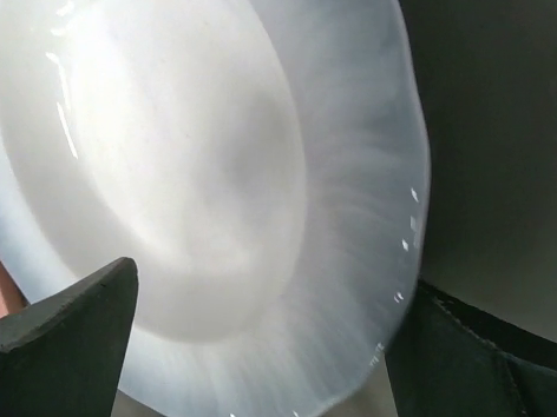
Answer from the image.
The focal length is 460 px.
the white plate at (178, 94) forward distance from tips along the approach axis ... 1.6 inches.
side offset from the gripper to the white plate at (178, 94) ... Left: 0.9 inches.
